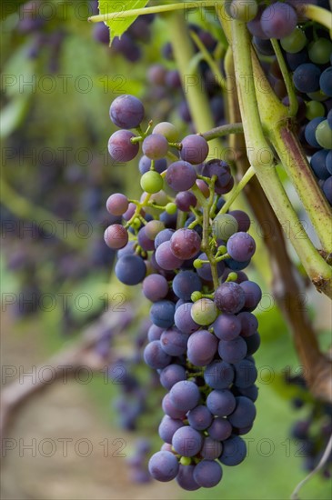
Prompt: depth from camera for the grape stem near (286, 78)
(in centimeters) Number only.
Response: 41.9

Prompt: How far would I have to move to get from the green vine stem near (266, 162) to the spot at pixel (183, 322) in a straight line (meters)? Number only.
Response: 0.078

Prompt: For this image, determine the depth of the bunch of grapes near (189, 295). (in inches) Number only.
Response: 16.7

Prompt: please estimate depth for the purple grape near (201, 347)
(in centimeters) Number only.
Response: 41.4

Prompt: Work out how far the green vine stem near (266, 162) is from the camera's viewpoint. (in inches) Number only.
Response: 15.7

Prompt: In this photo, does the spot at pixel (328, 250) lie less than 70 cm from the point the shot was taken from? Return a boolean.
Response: true

